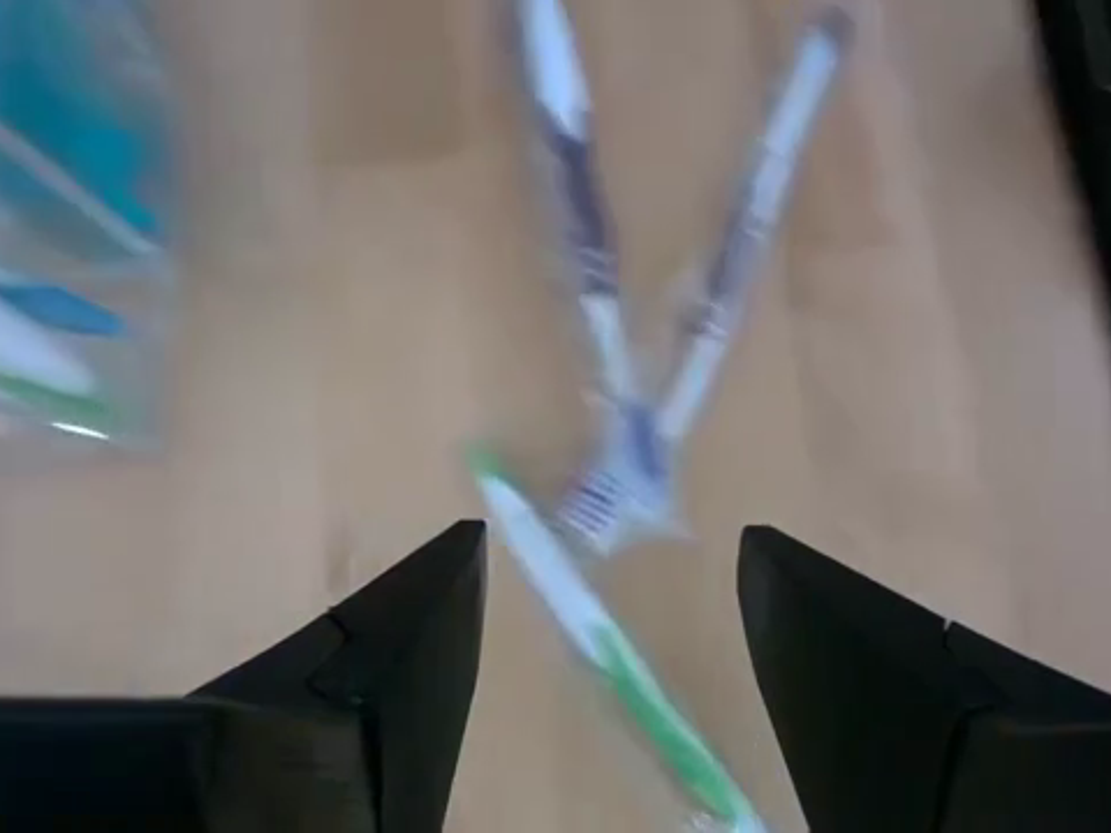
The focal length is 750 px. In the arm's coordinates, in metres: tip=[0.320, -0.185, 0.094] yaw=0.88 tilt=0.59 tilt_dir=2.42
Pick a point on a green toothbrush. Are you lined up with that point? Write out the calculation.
Green toothbrush: at (591, 630)
Spot straight below the gripper: (573, 580)
Gap right in the image ≈ 0.005 m
Gap up in the image ≈ -0.014 m
Image right, in the arm's axes = (cos(yaw), sin(yaw)) = (cos(0.88), sin(0.88)) = (0.637, 0.771)
Image up, in the arm's axes = (-sin(yaw), cos(yaw)) = (-0.771, 0.637)
Move = gap right * image right + gap up * image up = 0.005 * (0.637, 0.771) + (-0.014) * (-0.771, 0.637) = (0.014, -0.005) m
New position = tip + move = (0.320, -0.185) + (0.014, -0.005) = (0.334, -0.190) m
Distance to move = sqrt(0.014^2 + (-0.005)^2) = 0.015 m
Lined up (within 0.02 m)? 0.015 < 0.02, so yes
